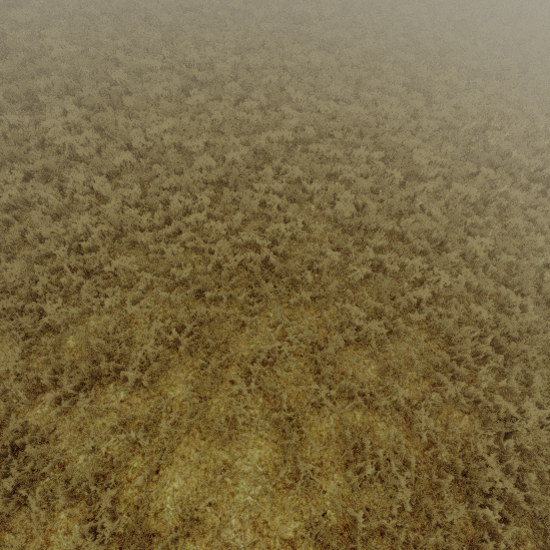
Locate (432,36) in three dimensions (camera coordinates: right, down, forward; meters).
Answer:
(9.19, -13.93, 17.64)

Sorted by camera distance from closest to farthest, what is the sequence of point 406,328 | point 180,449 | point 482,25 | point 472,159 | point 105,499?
point 105,499
point 180,449
point 406,328
point 472,159
point 482,25

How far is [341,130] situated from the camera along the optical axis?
11.2m

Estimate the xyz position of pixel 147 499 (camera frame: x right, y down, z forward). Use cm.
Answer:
(-191, 338, 511)

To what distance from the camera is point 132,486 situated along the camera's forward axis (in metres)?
5.29

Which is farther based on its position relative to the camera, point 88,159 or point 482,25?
point 482,25

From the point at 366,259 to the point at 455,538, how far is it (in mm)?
5326

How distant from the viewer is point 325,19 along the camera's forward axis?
690 inches

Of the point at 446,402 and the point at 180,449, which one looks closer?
the point at 180,449

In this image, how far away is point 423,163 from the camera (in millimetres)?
10062

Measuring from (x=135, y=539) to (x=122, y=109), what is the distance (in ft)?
38.9

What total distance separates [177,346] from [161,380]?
2.26 ft

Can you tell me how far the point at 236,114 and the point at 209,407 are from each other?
934 cm

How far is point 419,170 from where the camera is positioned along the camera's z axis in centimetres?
953

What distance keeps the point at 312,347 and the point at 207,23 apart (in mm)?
17021

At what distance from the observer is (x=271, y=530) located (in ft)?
16.6

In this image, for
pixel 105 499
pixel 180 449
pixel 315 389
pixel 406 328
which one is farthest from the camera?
pixel 406 328

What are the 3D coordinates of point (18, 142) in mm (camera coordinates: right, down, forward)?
(-7327, -3812, 9398)

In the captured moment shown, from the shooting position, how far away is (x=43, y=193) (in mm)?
8160

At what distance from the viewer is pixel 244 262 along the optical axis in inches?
296

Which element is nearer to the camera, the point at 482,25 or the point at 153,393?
the point at 153,393

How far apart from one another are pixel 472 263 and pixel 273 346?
584cm

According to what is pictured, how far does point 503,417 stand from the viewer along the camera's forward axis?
579 centimetres
